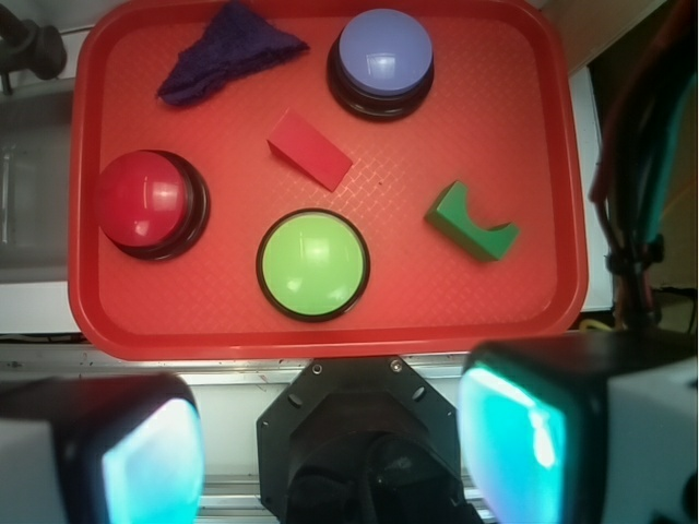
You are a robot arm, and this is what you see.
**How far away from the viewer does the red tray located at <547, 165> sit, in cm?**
29.8

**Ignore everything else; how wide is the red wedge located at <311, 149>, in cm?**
3.2

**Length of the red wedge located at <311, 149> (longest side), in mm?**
63

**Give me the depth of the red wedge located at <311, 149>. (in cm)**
27.4

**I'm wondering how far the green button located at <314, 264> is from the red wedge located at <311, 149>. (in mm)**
91

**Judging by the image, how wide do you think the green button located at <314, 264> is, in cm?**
8.0

